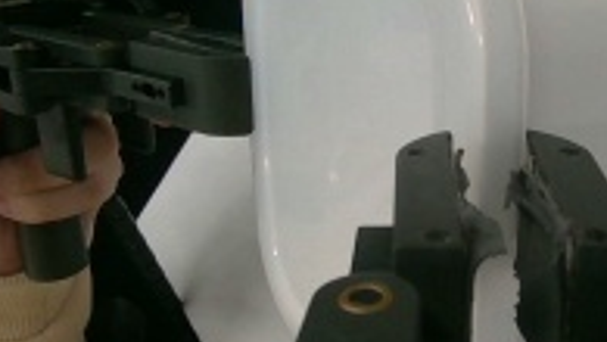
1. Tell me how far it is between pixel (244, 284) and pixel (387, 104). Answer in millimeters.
228 millimeters
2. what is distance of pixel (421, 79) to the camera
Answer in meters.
0.136 meters
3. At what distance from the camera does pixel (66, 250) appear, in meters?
0.293 meters
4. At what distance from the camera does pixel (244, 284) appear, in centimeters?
36.7 centimeters
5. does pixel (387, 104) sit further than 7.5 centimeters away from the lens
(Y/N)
Y
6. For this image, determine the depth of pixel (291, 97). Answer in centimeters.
19.5 centimeters
